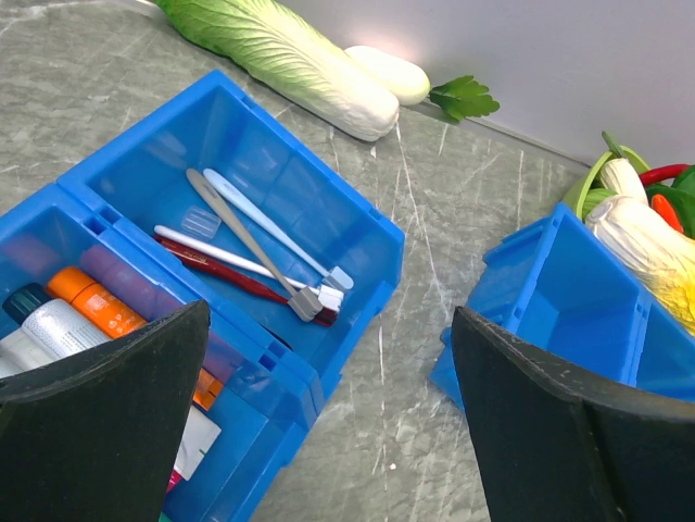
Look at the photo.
### Which lies at a shorter distance from the camera: the spot at pixel (396, 82) or the spot at pixel (654, 488)?
the spot at pixel (654, 488)

### Please estimate how far the spot at pixel (654, 488) lies from the spot at pixel (30, 368).
0.361 m

### Measure the straight-line distance from the spot at pixel (396, 82) to the spot at pixel (623, 48).
0.291 m

### Seen from the camera, which is farther off, the spot at pixel (55, 286) or the spot at pixel (201, 347)?
the spot at pixel (55, 286)

### How far back from the lens is the spot at pixel (623, 48)?
0.536 m

### Estimate depth: the spot at pixel (623, 262).
0.502 m

### Is the spot at pixel (30, 368) less than 0.55 m away from where the picture was taken? True or false?
true

### Could you work out the distance between the spot at pixel (55, 286) and the spot at pixel (201, 347)?
0.233 m

